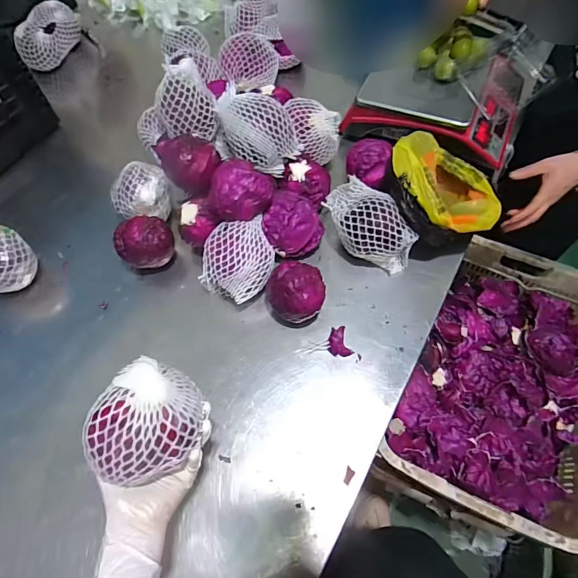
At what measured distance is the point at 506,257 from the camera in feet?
3.324

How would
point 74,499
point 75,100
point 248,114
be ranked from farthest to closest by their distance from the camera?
1. point 75,100
2. point 248,114
3. point 74,499

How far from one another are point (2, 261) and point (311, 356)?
1.689ft

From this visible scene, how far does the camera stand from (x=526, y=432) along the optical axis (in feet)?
2.551

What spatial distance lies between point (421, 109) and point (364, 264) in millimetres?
362

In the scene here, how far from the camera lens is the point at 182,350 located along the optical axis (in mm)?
630

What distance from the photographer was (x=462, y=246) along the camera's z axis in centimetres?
68.7

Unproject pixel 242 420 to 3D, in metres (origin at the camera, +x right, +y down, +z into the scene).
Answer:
(-0.069, 0.194, 0.571)

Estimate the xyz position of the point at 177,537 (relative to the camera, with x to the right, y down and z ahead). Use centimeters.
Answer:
(-14.5, 32.4, 50.3)

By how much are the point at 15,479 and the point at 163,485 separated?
28.1 cm

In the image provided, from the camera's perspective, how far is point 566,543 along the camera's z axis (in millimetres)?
667

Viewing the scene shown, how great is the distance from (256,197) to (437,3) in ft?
1.767

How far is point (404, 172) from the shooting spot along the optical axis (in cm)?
61.5

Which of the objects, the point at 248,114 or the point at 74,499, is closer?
the point at 74,499

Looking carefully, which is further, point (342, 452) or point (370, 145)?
point (370, 145)

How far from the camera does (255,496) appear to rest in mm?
520

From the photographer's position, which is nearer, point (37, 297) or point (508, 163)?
point (37, 297)

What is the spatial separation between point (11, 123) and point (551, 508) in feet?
4.471

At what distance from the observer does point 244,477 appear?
532mm

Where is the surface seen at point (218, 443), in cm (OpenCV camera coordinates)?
(-10.0, 22.1, 55.3)

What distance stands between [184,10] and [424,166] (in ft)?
2.838

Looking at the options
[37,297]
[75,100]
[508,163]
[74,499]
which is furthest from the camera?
[75,100]

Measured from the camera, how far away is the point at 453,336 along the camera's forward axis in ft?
2.831
